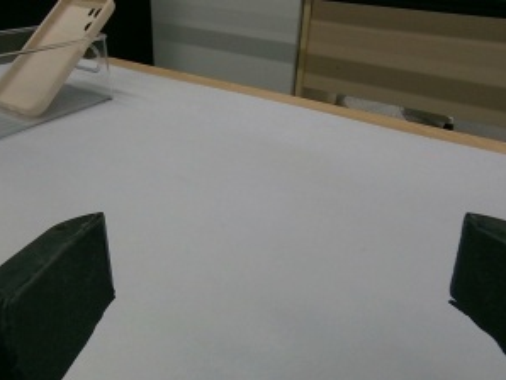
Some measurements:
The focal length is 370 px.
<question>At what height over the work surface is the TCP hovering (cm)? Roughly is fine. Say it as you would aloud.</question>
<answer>nine centimetres</answer>
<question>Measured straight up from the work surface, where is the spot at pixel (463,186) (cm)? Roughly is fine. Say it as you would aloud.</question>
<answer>zero centimetres</answer>
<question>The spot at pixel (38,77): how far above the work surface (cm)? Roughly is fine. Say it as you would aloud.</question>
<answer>four centimetres</answer>
